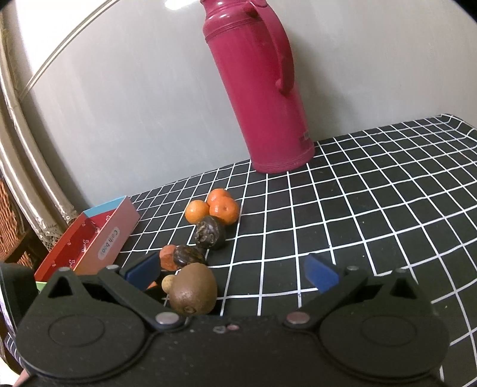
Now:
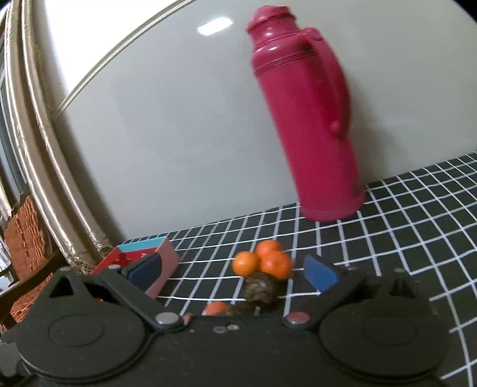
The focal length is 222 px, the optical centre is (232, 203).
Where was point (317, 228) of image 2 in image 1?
[267, 179]
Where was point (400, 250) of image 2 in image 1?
[346, 195]
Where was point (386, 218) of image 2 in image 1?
[334, 169]
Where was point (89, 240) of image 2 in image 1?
[58, 213]
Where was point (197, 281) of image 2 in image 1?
[155, 234]
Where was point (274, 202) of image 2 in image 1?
[228, 160]
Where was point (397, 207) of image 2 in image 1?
[346, 159]
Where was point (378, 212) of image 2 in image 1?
[326, 164]
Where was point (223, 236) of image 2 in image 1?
[180, 193]
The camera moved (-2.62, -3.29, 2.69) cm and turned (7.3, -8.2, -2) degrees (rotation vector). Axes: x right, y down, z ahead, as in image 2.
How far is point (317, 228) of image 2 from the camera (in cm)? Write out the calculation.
In image 1: (267, 179)
Lens distortion: too large to triangulate
Estimated depth ≈ 35.8 cm
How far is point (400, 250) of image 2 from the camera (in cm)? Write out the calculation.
In image 1: (346, 195)
Lens distortion: too large to triangulate
Estimated depth ≈ 22.6 cm
